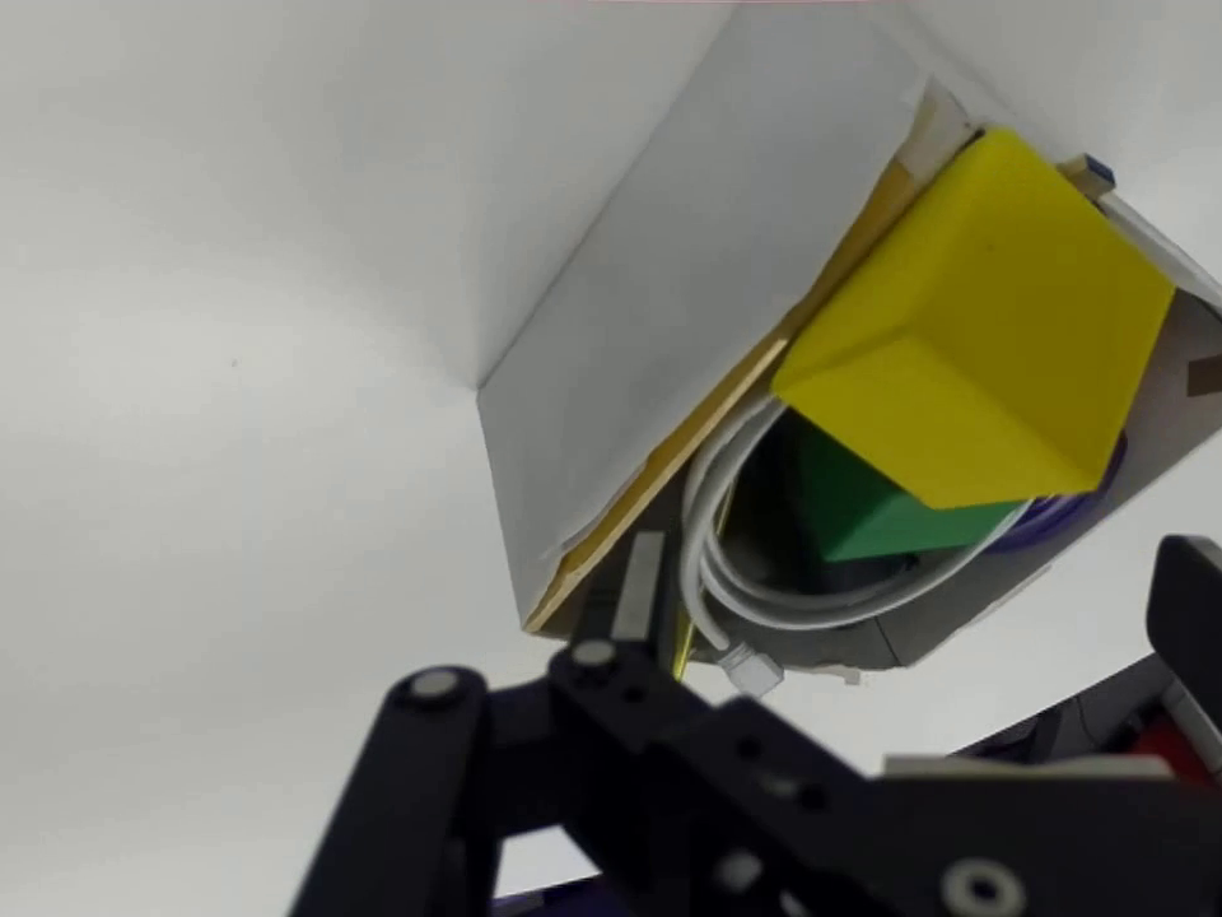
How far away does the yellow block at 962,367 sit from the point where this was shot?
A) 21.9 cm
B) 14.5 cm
B
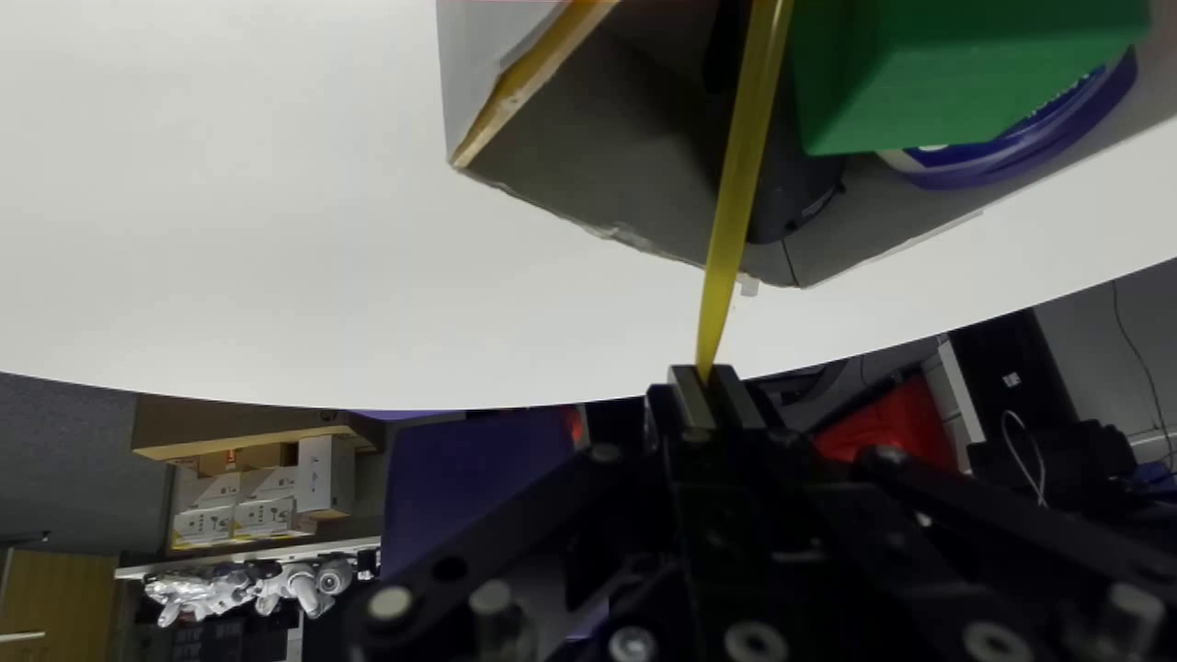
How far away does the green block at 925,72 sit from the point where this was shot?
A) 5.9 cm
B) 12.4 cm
B
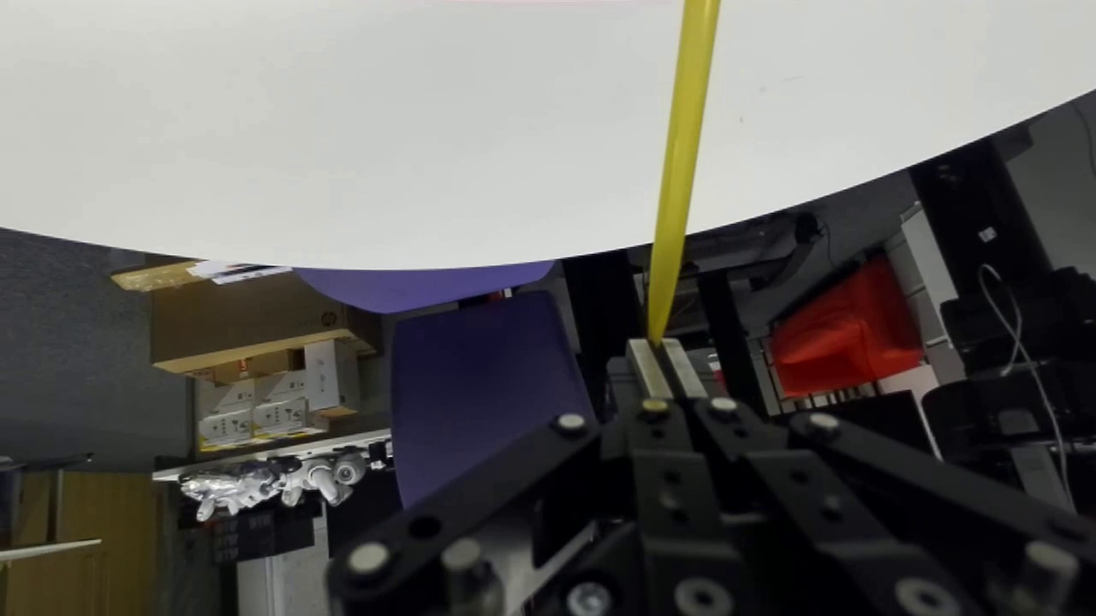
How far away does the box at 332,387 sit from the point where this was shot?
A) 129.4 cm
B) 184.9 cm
B
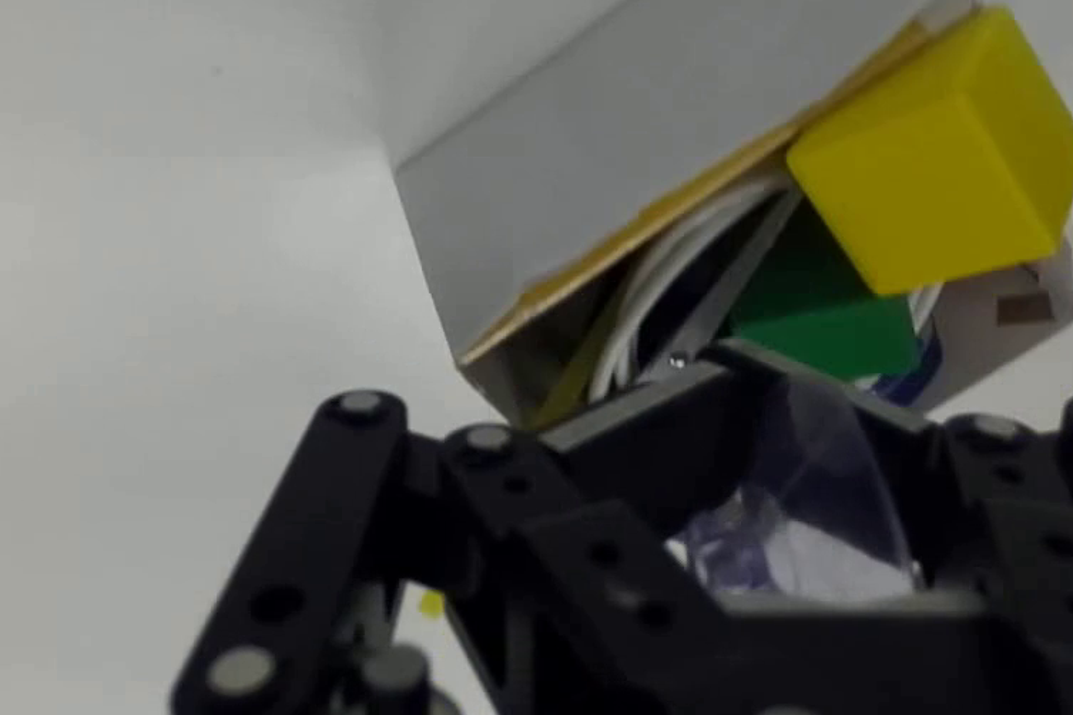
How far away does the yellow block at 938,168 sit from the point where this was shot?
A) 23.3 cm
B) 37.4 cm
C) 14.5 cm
A
